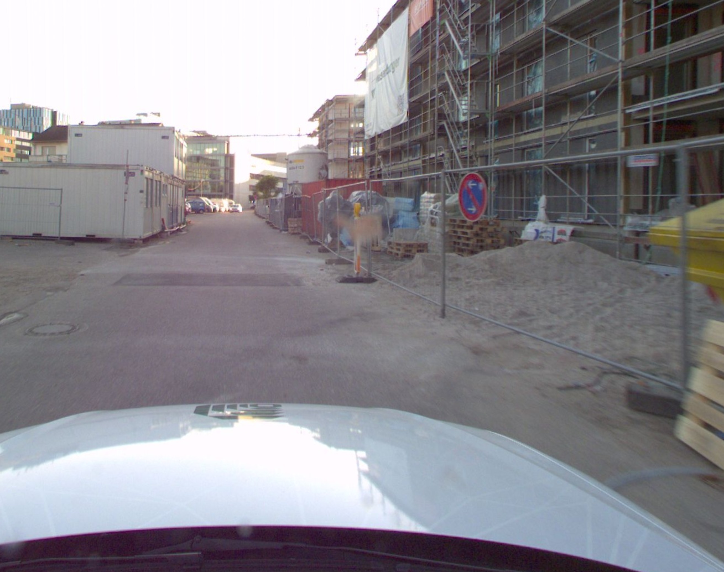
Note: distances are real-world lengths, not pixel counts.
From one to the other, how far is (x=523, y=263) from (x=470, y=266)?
0.95 meters

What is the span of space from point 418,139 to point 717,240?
24.7 metres

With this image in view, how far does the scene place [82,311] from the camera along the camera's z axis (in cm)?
710

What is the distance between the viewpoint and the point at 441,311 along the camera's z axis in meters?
7.87

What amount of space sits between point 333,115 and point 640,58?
4575 cm

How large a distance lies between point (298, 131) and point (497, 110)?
20634 mm

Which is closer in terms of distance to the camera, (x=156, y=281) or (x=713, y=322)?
(x=713, y=322)

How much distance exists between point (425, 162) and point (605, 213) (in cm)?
1568

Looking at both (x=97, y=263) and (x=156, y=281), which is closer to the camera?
(x=156, y=281)

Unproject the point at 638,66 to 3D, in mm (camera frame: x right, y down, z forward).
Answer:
(6181, -5127, 13750)

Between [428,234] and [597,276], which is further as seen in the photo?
[428,234]

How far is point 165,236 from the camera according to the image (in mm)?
23930

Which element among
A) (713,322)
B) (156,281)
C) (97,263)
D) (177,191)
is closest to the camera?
(713,322)

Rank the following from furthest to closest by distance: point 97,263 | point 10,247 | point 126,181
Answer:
point 126,181 → point 10,247 → point 97,263

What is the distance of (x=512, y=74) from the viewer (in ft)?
66.6

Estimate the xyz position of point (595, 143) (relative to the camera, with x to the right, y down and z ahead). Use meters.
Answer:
(6.34, -4.12, 16.83)

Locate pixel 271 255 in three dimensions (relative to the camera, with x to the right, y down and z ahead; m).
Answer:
(-2.83, -0.88, 16.32)

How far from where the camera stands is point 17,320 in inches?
253

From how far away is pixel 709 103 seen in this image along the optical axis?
1327 centimetres

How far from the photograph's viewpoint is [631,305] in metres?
8.84

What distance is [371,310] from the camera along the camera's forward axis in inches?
323

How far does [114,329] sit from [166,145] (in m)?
24.2

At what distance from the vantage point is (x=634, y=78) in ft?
49.7
